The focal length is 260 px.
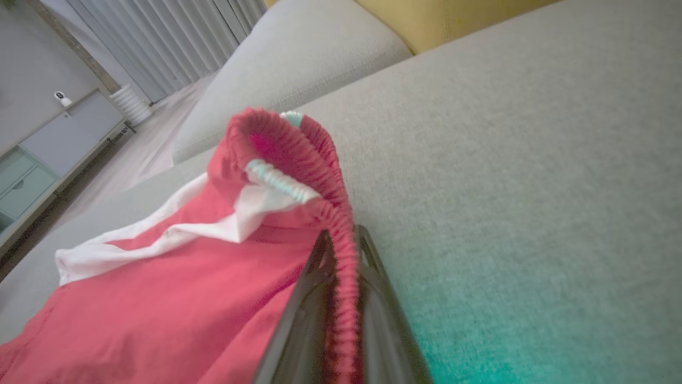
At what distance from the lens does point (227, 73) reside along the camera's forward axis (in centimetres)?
73.4

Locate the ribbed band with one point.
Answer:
[341,250]

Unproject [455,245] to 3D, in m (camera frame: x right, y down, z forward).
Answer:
(0.053, 0.015, 0.120)

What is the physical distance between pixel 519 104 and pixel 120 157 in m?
2.900

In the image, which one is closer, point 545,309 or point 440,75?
point 545,309

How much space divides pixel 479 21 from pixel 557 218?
0.408m

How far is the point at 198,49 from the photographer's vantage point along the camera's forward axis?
3.130 meters

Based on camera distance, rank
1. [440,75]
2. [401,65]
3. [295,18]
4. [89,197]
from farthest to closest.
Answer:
[89,197] → [295,18] → [401,65] → [440,75]

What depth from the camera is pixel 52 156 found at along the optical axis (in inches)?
72.67

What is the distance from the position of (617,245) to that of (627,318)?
1.13 inches

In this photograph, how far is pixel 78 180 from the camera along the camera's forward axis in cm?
210.8

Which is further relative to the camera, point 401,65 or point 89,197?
point 89,197

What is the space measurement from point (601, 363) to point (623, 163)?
0.092 m

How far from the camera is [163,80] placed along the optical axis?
3293 millimetres

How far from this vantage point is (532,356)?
0.288ft

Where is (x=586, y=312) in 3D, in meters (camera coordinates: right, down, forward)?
(0.086, 0.035, 0.089)

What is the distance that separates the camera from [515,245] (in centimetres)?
11.1

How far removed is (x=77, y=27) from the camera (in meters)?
2.651
